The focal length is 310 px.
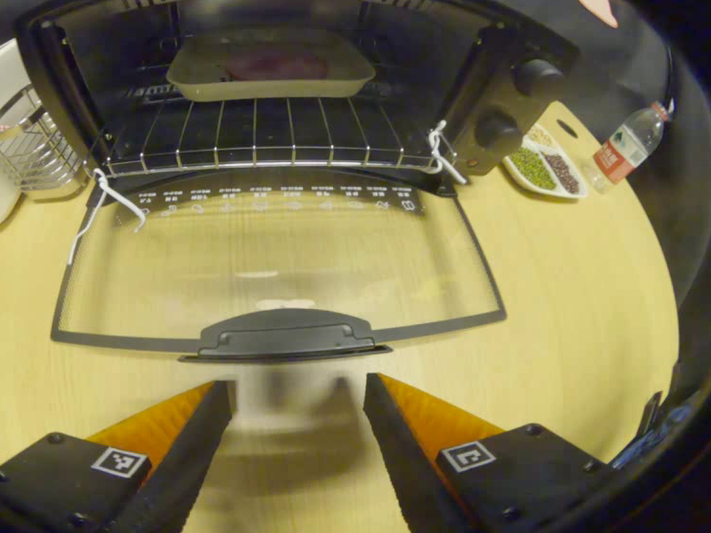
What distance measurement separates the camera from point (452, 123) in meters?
0.191

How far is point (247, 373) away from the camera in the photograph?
17.1 cm

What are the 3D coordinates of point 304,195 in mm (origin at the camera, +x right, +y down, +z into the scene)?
(-39, -63, 230)

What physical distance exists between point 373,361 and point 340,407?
0.040m

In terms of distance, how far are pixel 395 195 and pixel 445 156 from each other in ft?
0.192

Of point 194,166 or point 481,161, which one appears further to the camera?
point 481,161

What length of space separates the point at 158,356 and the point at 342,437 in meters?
0.132

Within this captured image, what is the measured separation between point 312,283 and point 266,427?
4.41 inches

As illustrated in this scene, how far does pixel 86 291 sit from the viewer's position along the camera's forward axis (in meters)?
0.158

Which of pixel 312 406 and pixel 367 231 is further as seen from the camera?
pixel 367 231

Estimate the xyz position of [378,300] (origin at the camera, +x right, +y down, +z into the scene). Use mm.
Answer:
(16, 27, 208)

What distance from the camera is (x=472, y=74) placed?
15.0 cm

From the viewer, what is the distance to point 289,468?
0.489ft

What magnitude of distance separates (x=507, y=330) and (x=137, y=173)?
315mm

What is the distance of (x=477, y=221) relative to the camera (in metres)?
0.262

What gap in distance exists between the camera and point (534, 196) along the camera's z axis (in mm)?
301

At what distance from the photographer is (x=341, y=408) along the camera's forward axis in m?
0.174

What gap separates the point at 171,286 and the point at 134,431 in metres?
0.126

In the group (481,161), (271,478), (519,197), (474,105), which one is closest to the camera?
(271,478)

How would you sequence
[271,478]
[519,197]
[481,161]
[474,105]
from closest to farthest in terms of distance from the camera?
[271,478]
[474,105]
[481,161]
[519,197]

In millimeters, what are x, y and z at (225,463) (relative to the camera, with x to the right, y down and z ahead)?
(-71, 144, 141)

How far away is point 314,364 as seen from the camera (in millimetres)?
183
